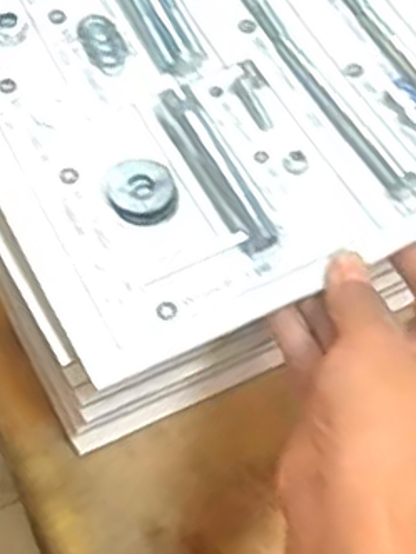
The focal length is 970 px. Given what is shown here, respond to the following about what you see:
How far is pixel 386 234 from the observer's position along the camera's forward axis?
1.389ft

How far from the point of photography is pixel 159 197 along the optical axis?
1.389ft

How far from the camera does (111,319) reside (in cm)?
39.9

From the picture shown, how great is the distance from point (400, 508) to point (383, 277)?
0.420ft

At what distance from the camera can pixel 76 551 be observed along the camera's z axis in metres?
0.468

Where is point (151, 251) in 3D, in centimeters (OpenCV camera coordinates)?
(-2.5, -1.1, 41.4)

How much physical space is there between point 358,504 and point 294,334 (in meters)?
0.095

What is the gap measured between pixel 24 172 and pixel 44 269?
0.167 ft

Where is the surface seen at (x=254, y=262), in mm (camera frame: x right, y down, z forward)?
(20, -6, 414)

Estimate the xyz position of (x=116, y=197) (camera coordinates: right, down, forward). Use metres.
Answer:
(-0.041, -0.035, 0.426)

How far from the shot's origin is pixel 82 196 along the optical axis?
42.9 centimetres

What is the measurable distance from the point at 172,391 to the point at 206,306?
3.93 inches

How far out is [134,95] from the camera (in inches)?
18.05

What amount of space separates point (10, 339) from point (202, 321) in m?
0.149

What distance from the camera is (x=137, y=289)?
15.92 inches

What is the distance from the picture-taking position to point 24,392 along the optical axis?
1.637ft

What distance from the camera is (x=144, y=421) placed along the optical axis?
498 mm
